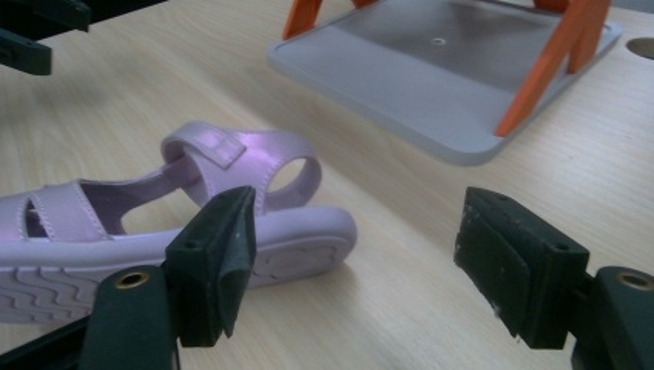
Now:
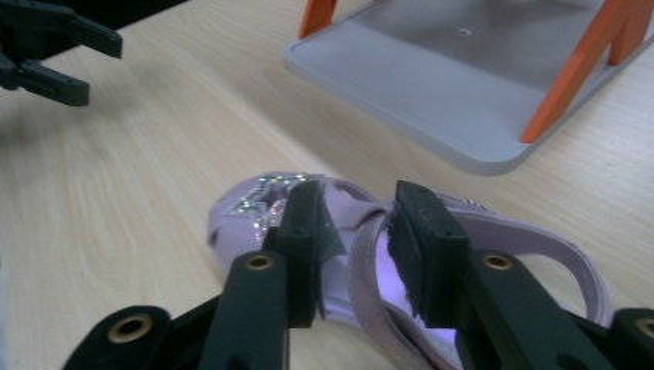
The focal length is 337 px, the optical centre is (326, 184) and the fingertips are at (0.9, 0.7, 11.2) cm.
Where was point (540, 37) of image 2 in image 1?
[507, 48]
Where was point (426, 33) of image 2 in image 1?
[405, 40]
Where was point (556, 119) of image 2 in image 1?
[524, 117]
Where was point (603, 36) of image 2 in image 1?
[564, 45]
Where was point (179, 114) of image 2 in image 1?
[160, 106]
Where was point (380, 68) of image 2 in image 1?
[362, 69]
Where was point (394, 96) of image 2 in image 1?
[376, 94]
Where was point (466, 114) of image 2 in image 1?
[444, 111]
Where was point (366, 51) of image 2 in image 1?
[349, 54]
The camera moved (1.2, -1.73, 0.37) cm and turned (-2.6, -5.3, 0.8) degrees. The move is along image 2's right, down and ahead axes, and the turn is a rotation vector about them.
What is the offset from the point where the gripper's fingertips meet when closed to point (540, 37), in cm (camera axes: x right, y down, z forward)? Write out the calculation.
In image 1: (507, 48)
Lens distortion: small
Corrected for the turn = (507, 48) rotated by (2.6, 5.3, -0.8) degrees = (552, 18)
Disparity in y = 18 - 37 = -19 px
Pixels from centre = 18 - 184 = -166 px
Depth = (focal length * move down - pixels from centre * move ahead) / disparity = (337 * (-1.73) - (-166) * 0.37) / (-19) = (-583.01 - (-61.42)) / (-19) = -521.59 / (-19) = 27.5 cm
Right of the camera: about 17.7 cm
Down from the camera: about -12.2 cm
Offset = (right, down, depth) - fingertips = (17.7, -12.2, 27.5) - (0.9, 0.7, 11.2) = (16.8, -12.9, 16.3) cm
Is that point where the fingertips would close? no
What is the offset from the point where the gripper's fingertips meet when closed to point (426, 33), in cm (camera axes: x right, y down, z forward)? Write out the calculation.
In image 1: (405, 40)
Lens distortion: small
Corrected for the turn = (405, 40) rotated by (2.6, 5.3, -0.8) degrees = (439, 16)
Disparity in y = 16 - 33 = -17 px
Pixels from centre = 16 - 184 = -168 px
Depth = (focal length * move down - pixels from centre * move ahead) / disparity = (337 * (-1.73) - (-168) * 0.37) / (-17) = (-583.01 - (-62.16)) / (-17) = -520.85 / (-17) = 30.6 cm
Right of the camera: about 9.2 cm
Down from the camera: about -13.9 cm
Offset = (right, down, depth) - fingertips = (9.2, -13.9, 30.6) - (0.9, 0.7, 11.2) = (8.3, -14.6, 19.4) cm
Is that point where the fingertips would close? no
